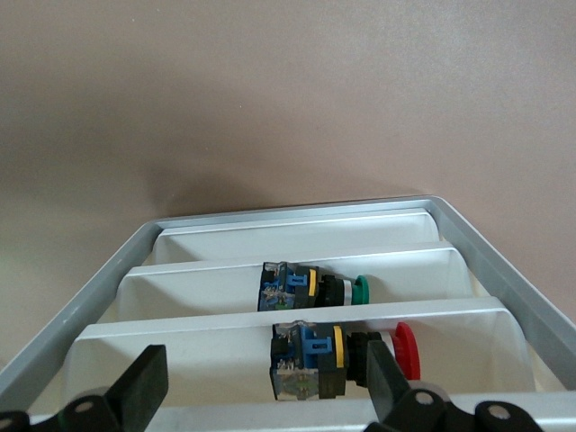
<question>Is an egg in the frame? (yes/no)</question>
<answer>No.</answer>
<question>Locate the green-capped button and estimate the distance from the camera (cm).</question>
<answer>(310, 288), 23.8cm</answer>
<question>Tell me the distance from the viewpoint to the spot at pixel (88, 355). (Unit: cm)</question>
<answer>20.1cm.</answer>
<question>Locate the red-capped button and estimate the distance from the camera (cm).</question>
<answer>(346, 361), 17.5cm</answer>
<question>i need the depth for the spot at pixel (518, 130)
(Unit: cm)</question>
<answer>29.6cm.</answer>
